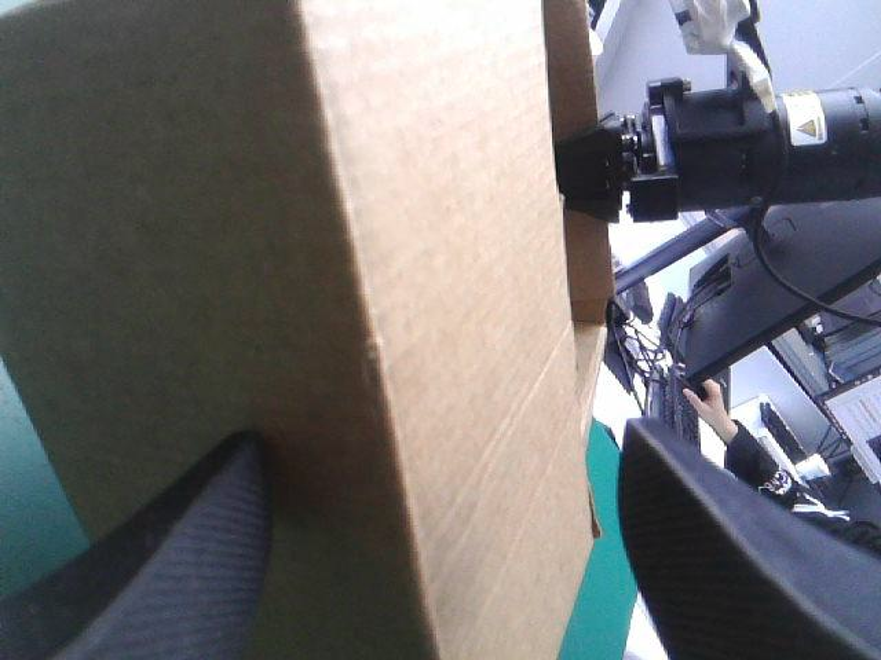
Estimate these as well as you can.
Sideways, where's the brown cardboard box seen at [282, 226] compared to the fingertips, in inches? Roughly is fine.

Around 1 inch left.

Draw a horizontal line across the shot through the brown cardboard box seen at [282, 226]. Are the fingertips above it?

No.

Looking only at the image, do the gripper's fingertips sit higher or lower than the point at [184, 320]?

In the image, the gripper's fingertips appear lower than the point at [184, 320].

